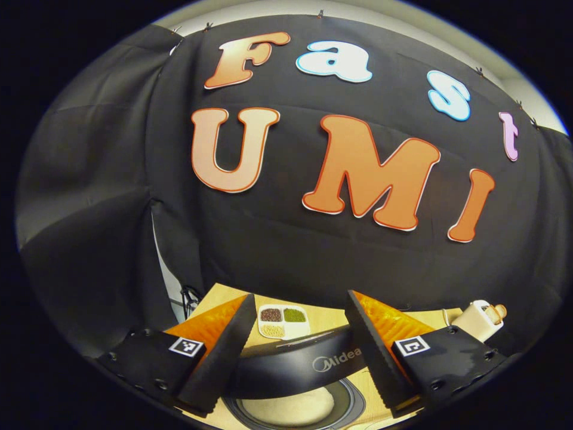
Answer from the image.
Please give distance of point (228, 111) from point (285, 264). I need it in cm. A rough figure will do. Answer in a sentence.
Point (285, 264) lies at a distance from point (228, 111) of about 59 centimetres.

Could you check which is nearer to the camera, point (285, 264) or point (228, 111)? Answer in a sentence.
Checking point (285, 264) against point (228, 111), the one with less depth is point (228, 111).

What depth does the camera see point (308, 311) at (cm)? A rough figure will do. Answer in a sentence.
Measured from the camera, point (308, 311) is 56 centimetres away.

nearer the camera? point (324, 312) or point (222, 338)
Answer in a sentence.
Weighing point (324, 312) against point (222, 338) for camera distance, the nearer is point (222, 338).

